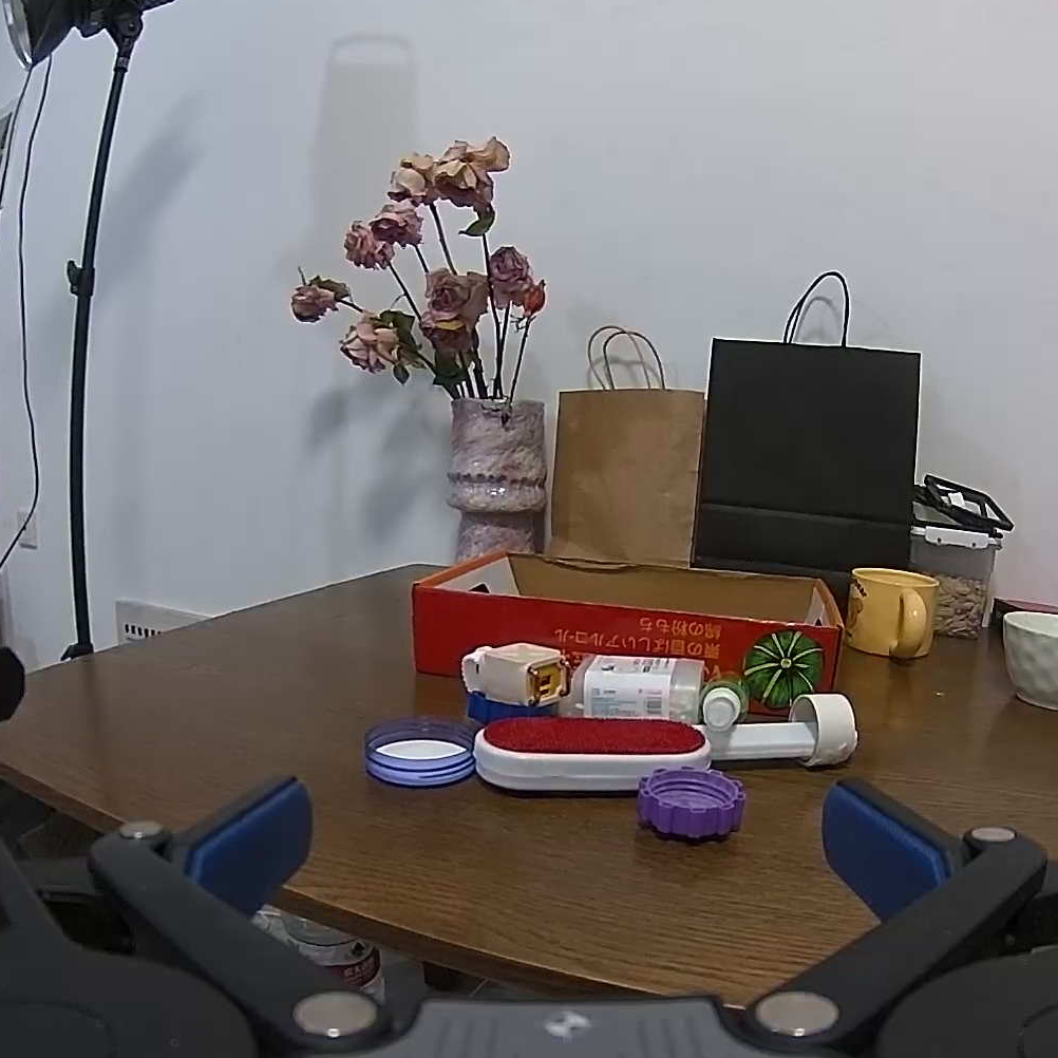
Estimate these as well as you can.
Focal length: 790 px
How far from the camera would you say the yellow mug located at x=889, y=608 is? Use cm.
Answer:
Roughly 73 cm.
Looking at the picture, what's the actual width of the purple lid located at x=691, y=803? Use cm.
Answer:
Roughly 5 cm.
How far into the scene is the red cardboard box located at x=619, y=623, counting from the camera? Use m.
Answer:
Roughly 0.57 m.
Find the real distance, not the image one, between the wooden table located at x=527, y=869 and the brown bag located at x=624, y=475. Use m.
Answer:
Roughly 0.71 m.
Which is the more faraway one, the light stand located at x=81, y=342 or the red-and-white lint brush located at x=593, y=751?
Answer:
The light stand.
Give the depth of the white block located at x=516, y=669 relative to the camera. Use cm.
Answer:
Roughly 48 cm.
